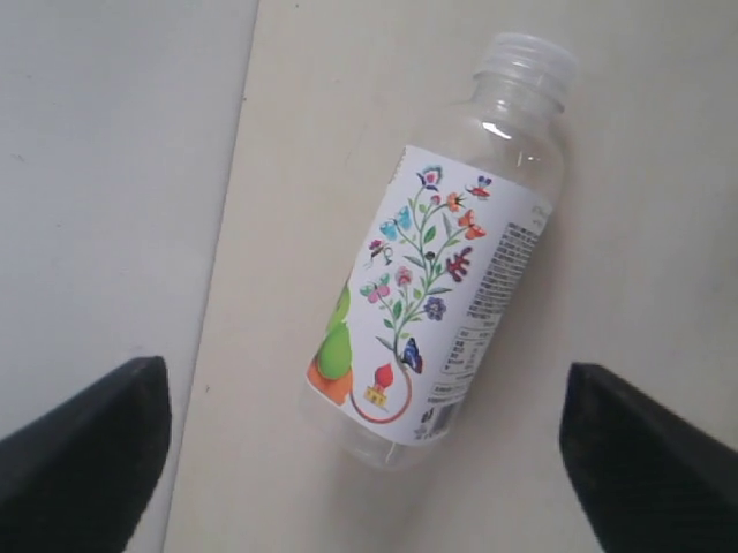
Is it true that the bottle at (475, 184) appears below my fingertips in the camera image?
No.
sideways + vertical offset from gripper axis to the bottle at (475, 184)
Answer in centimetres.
You'd move 3.9 cm to the right and 2.1 cm up.
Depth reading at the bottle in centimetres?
About 21.1 cm from the camera.
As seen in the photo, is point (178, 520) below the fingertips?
Yes.
